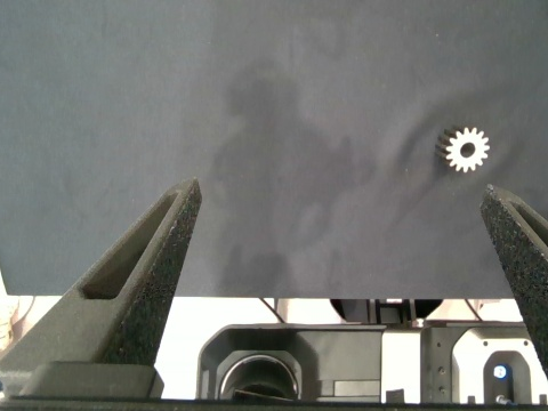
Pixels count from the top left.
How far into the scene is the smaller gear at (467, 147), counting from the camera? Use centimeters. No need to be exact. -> 33 centimeters
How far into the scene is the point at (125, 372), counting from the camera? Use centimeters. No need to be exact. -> 6 centimeters
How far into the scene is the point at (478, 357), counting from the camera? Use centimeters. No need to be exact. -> 48 centimeters
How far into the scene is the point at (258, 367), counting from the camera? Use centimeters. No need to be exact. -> 43 centimeters
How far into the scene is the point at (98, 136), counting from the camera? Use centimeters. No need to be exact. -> 35 centimeters
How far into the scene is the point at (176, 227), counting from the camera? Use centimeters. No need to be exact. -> 11 centimeters
